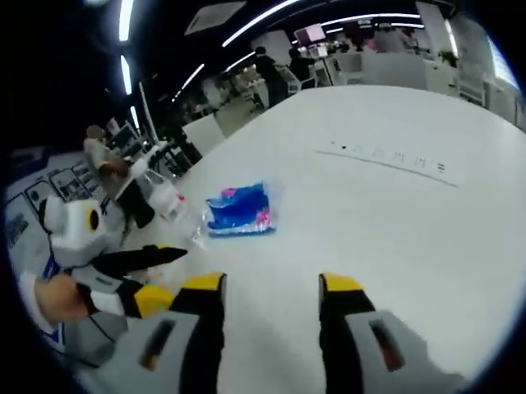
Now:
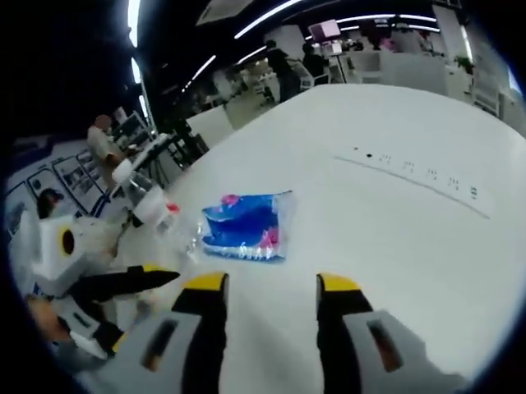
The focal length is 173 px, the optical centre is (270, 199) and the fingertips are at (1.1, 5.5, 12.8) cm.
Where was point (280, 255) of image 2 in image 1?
[272, 227]
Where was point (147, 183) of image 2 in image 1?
[158, 178]
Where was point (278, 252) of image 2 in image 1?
[270, 225]
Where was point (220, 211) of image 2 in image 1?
[221, 200]
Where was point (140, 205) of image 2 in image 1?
[152, 197]
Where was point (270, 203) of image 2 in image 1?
[261, 187]
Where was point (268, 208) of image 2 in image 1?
[260, 191]
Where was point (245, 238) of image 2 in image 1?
[242, 219]
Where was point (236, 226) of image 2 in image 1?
[235, 211]
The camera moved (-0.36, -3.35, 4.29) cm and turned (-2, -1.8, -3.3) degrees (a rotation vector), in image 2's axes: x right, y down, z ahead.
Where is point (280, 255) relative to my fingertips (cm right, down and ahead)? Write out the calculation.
Same point in image 1: (272, 227)
Lens distortion: small
With the camera's turn undone = (272, 227) rotated by (2, 1.8, 3.3) degrees = (276, 221)
Shift in y = 221 - 255 = -34 px
Pixels from centre = 221 - 199 = 22 px
Depth = (focal length * move down - pixels from centre * move ahead) / shift = (173 * (-3.35) - 22 * 4.29) / (-34) = (-579.55 - 94.38) / (-34) = -673.93 / (-34) = 19.8 cm
Right of the camera ~ 1.2 cm
Down from the camera ~ 6.7 cm
Offset = (right, down, depth) - fingertips = (1.2, 6.7, 19.8) - (1.1, 5.5, 12.8) = (0.1, 1.2, 7.0) cm
Is that point where the fingertips would close? no
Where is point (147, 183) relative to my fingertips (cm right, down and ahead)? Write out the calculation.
Same point in image 1: (158, 178)
Lens distortion: too large to triangulate
Depth by eye ~ 18.8 cm
Right of the camera ~ -16.5 cm
Down from the camera ~ -2.2 cm
Offset = (right, down, depth) - fingertips = (-16.5, -2.2, 18.8) - (1.1, 5.5, 12.8) = (-17.6, -7.7, 6.0) cm
Is that point where the fingertips would close? no
